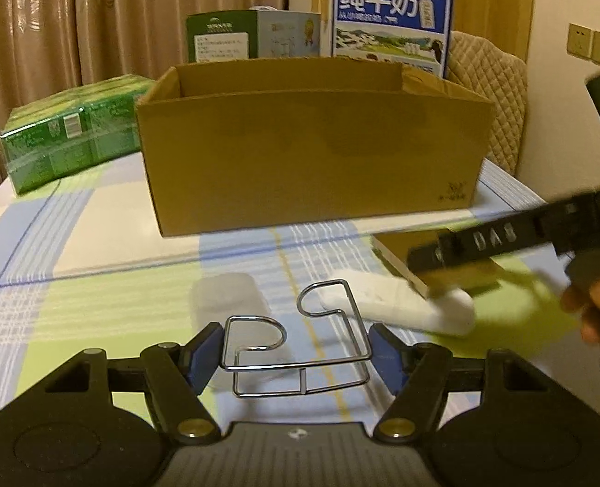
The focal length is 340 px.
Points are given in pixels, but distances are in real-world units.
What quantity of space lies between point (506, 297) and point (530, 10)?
3.119ft

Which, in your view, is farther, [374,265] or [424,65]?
[424,65]

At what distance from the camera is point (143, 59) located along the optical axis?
46.21 inches

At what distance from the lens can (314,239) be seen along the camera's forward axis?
1.014 ft

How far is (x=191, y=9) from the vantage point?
42.98 inches

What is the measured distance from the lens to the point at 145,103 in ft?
0.746

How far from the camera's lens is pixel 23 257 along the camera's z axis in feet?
0.888

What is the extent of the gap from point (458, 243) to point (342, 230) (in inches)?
6.65

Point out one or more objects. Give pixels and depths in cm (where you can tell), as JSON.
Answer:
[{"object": "checked tablecloth", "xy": [76, 238], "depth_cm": 29.9}, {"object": "translucent plastic container", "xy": [226, 294], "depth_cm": 25.3}, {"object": "green wrapped pack", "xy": [71, 137], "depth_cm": 38.4}, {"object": "bent wire holder", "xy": [302, 367]}]

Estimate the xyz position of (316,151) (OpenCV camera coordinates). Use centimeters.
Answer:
(1.4, -7.7, 28.1)

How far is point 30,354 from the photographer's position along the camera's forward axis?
0.186m

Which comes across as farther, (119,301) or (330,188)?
(330,188)

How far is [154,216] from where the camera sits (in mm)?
333

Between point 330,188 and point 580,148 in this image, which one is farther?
point 580,148

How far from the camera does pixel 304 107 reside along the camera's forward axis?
0.254 m

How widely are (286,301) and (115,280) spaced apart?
0.145 metres

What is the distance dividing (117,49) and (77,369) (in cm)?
144.2

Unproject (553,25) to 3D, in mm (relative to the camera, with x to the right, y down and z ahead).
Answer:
(699, -602, 602)
